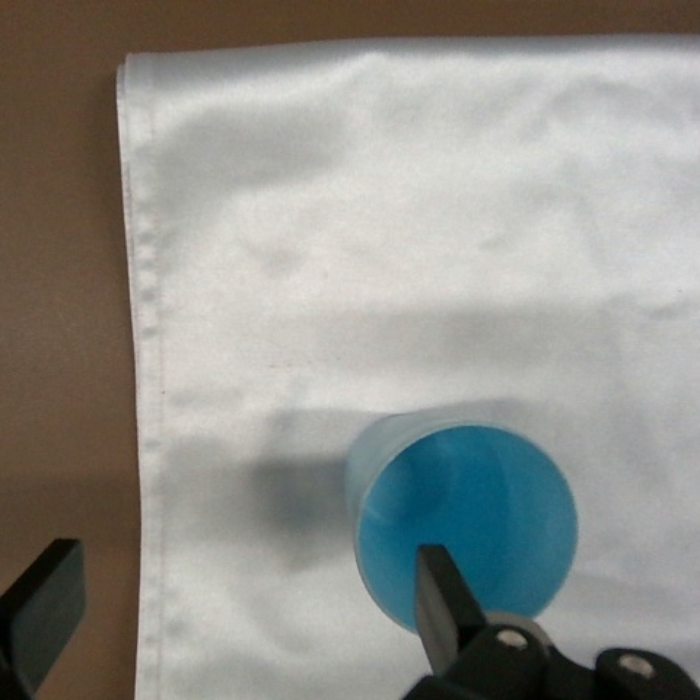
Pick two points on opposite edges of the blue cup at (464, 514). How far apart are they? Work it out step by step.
Physical span ≈ 9.5 cm
Opposite edges: (354, 527), (573, 503)
Span in the image = √((573 - 354)² + (527 - 503)²) = 220 px
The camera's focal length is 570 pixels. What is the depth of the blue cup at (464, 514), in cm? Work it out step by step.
Distance = focal length × physical span / span in the image = 570 × 9.5 / 220 = 24.6 cm
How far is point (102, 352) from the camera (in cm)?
26.1
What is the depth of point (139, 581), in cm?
26.3
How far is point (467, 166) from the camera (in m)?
0.262
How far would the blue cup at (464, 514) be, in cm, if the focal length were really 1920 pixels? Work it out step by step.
Distance = focal length × physical span / span in the image = 1920 × 9.5 / 220 = 82.9 cm
